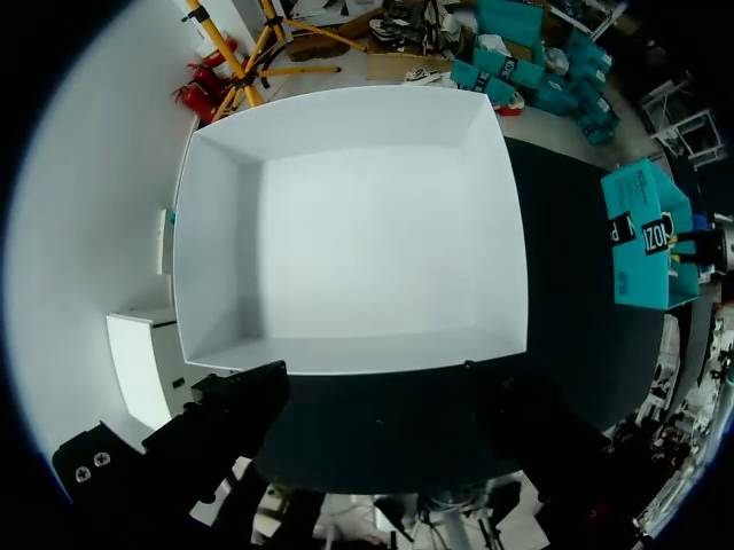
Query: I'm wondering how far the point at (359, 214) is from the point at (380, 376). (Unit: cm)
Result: 24.0 centimeters
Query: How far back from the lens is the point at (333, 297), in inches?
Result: 13.3 inches
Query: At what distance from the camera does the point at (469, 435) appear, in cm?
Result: 34.7 centimeters
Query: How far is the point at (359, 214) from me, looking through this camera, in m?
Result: 0.335 meters
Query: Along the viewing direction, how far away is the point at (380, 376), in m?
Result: 0.348 meters
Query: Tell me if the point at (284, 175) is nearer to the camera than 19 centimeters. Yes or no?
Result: no
